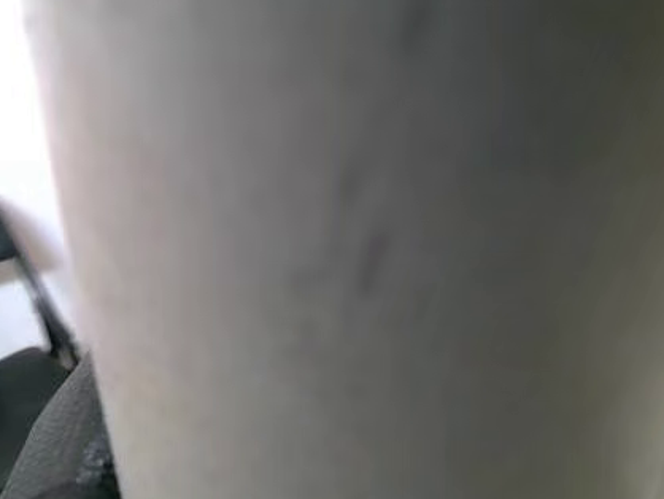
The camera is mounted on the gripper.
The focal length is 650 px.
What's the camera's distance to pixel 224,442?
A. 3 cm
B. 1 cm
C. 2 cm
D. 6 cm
D.
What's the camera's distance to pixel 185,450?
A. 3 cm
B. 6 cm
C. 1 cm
B.
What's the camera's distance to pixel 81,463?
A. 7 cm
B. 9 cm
A.
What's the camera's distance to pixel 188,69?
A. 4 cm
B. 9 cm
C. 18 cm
A.
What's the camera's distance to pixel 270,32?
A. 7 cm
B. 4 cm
B.
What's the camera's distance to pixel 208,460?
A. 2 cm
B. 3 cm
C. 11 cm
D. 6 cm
D.
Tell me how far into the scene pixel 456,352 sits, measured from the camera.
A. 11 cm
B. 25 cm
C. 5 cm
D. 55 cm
C.
